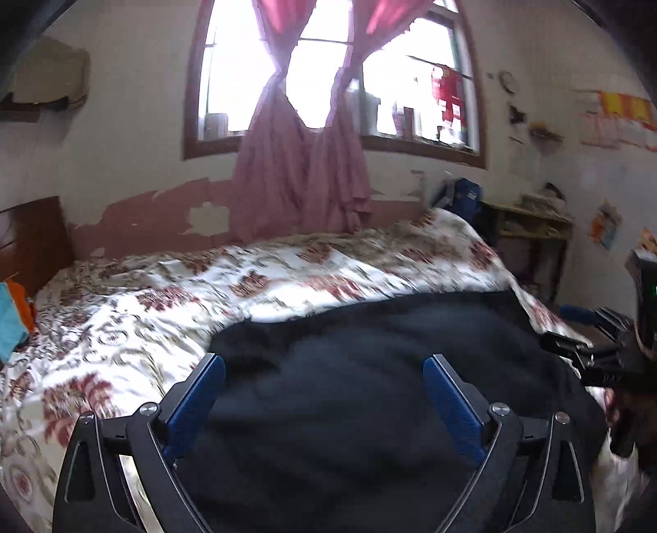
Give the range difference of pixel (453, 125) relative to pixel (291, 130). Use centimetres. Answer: roughly 21.0 cm
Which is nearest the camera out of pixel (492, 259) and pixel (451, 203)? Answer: pixel (492, 259)
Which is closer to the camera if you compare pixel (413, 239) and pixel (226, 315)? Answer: pixel (226, 315)
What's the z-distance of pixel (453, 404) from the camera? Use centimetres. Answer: roughly 8.4 cm
